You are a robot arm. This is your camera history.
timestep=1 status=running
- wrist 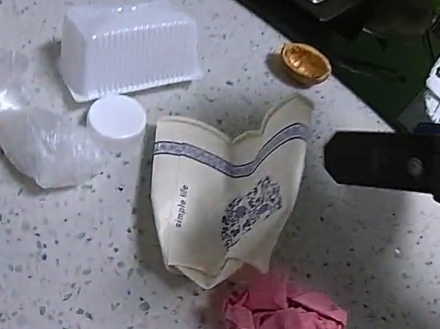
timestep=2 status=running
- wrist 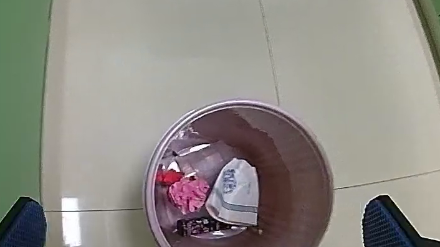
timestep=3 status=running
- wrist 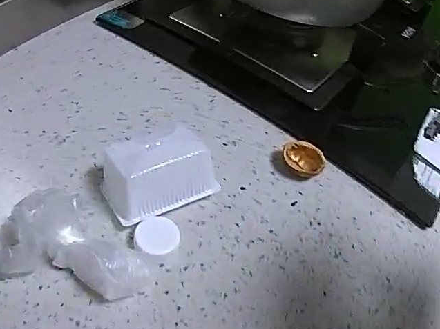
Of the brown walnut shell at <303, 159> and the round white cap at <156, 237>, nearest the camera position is the round white cap.
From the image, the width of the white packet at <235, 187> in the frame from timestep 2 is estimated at 72 millimetres.
